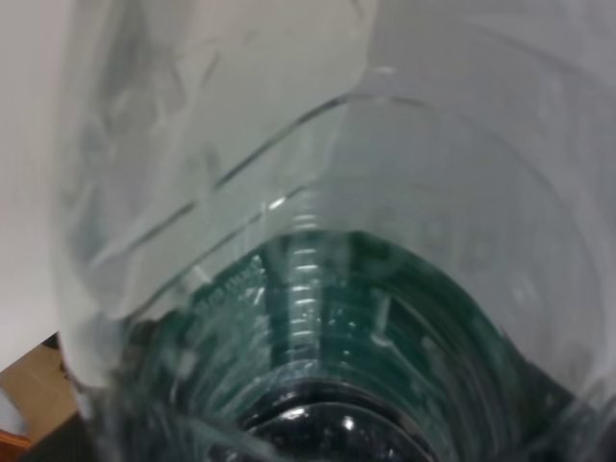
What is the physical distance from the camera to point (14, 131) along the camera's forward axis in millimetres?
236

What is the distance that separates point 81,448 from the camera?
88mm

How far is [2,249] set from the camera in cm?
28.9

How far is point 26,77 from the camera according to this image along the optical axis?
0.22m

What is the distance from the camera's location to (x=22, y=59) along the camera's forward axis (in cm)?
21.2

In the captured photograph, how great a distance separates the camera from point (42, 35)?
8.29 inches

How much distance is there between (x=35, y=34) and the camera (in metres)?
0.21

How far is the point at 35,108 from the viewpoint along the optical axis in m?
0.23

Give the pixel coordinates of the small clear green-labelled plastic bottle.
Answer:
(318, 319)
